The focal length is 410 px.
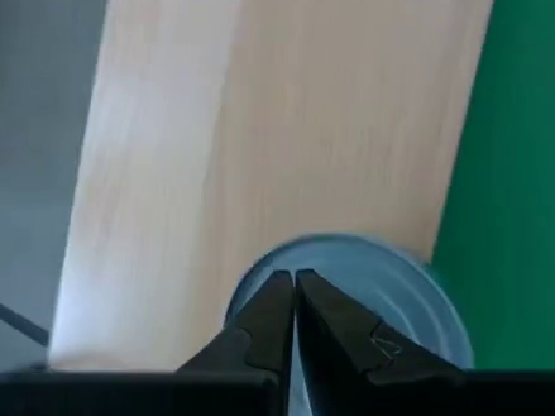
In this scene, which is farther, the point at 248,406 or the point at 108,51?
the point at 108,51

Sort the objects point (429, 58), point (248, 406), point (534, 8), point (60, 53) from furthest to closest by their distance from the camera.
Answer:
point (60, 53) → point (534, 8) → point (429, 58) → point (248, 406)

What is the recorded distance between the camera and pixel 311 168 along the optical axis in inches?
6.83

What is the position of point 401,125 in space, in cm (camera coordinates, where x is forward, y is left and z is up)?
(16.0, -4.7, 3.1)

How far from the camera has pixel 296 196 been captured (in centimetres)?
17.6

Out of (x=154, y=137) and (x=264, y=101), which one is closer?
(x=264, y=101)

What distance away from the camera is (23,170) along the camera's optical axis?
171.3 cm

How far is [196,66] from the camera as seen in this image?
0.20m

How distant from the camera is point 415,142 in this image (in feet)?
0.52

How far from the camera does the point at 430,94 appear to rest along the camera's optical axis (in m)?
0.16

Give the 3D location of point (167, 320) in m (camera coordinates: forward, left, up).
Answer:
(0.201, 0.055, -0.056)

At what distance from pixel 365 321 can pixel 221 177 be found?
12.8cm

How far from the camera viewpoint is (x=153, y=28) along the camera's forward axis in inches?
8.25

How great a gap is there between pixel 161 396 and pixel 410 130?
14.5cm

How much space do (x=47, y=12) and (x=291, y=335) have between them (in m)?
2.05

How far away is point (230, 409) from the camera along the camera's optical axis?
0.04 meters

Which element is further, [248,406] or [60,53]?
[60,53]

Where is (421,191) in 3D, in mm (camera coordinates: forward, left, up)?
(156, -54, 6)

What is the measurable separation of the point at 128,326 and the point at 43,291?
172.0cm

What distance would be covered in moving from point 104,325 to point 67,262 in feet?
0.15

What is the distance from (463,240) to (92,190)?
0.785 feet

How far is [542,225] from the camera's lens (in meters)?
0.27

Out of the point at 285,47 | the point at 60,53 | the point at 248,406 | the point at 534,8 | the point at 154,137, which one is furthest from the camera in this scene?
the point at 60,53
